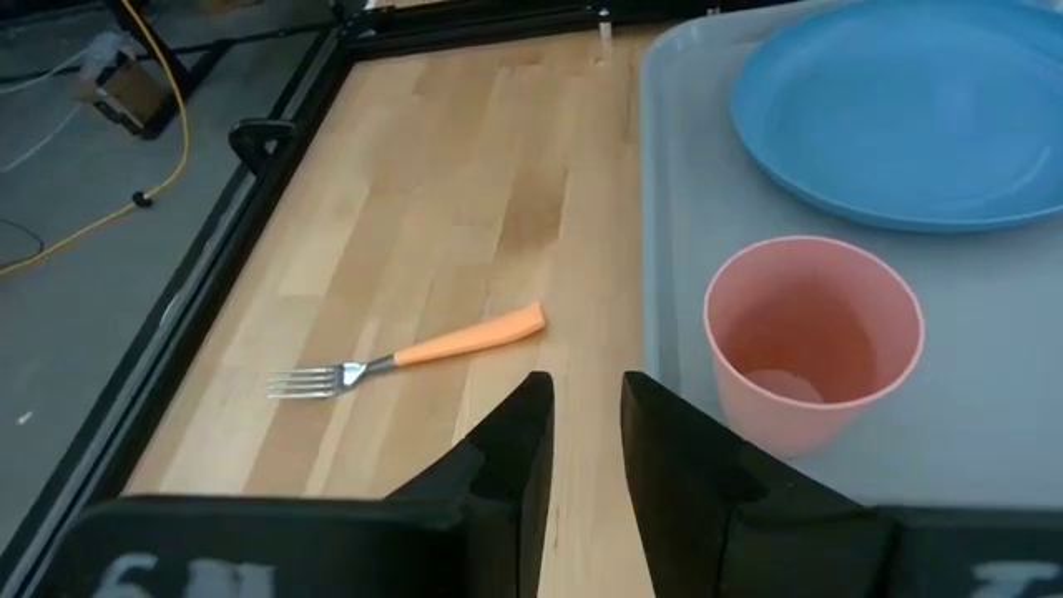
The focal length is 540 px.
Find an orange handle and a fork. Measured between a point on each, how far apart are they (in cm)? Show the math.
Orange handle: at (522, 323), depth: about 37.6 cm
Fork: at (304, 382), depth: about 40.3 cm
Gap across the image: about 17.1 cm
Depth gap = 40.3 - 37.6 = 2.7 cm
Total distance = sqrt(gap across the image^2 + depth gap^2) = sqrt(17.1^2 + 2.7^2) = 17.3 cm
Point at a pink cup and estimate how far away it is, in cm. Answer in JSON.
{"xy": [814, 316], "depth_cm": 26.4}
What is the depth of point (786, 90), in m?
0.456
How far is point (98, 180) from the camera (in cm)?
289.2
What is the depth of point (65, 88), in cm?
371.7
